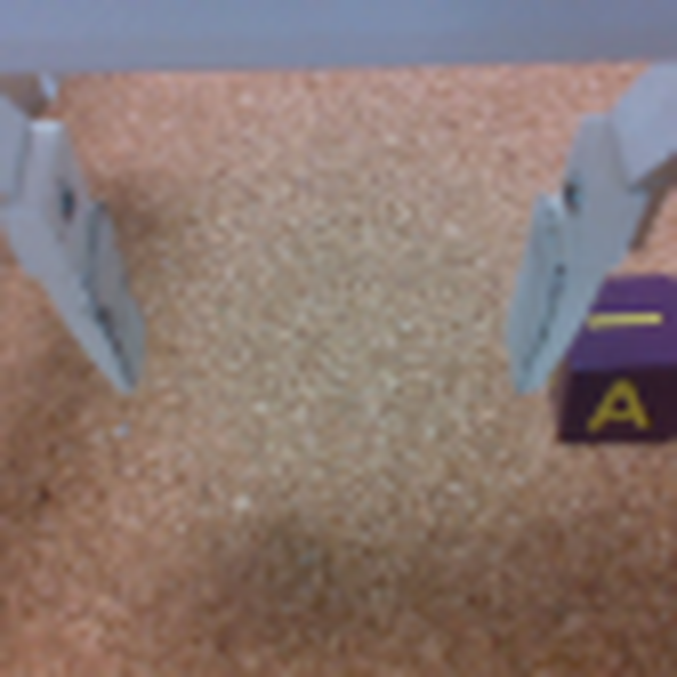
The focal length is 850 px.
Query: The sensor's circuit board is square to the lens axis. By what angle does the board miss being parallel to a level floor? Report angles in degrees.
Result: 42°
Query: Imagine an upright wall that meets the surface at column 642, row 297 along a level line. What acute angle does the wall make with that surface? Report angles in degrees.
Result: 87°
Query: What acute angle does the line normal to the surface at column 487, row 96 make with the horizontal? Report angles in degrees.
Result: 90°
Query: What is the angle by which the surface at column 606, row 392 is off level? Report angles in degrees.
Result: 88°
